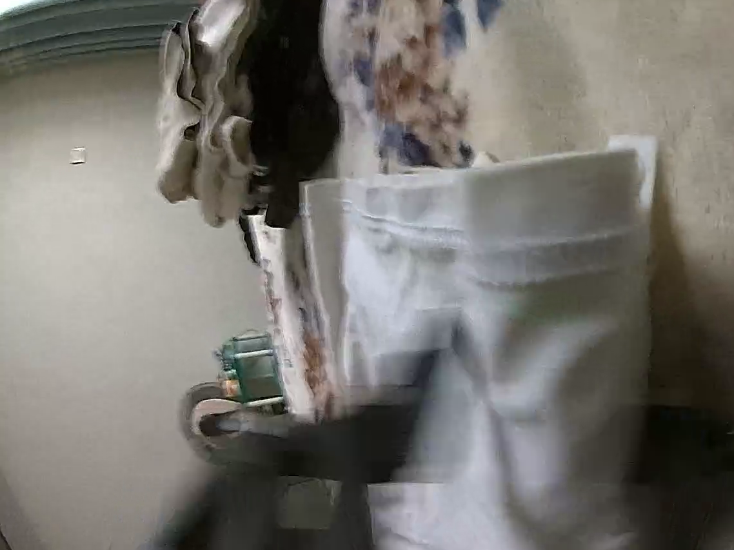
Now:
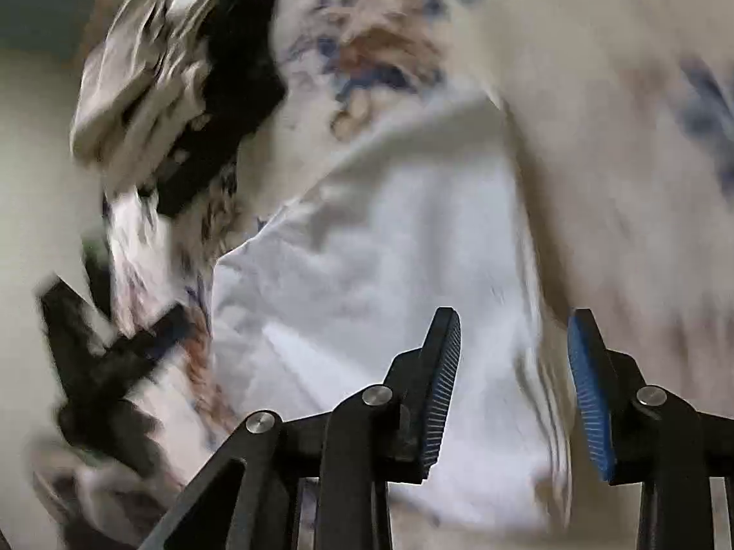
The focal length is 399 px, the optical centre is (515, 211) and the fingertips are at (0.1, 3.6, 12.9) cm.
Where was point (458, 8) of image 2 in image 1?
[473, 21]
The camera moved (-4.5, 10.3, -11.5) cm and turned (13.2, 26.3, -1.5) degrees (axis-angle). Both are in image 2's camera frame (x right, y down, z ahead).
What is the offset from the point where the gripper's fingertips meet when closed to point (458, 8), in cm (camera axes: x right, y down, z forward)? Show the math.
In image 1: (473, 21)
Lens distortion: large, but it mostly cancels out here
Without the rotation = (473, 21) rotated by (-13.2, -26.3, 1.5) degrees = (280, 101)
Disparity in x = 280 − 458 = -178 px
Pixels from centre = 280 − 515 = -235 px
Depth = (focal length × move right − pixels from centre × move ahead) ÷ disparity = (399 × (-4.5) − (-235) × (-11.5)) ÷ (-178) = (-1795.5 − 2702.5) ÷ (-178) = -4498 ÷ (-178) = 25.3 cm
Right of the camera ≈ -4.0 cm
Down from the camera ≈ -14.4 cm
From the fingertips = (right, down, depth) − fingertips = (-4.0, -14.4, 25.3) − (0.1, 3.6, 12.9) = (-4.1, -18.0, 12.4) cm
Would the fingertips close on that exact spot? no
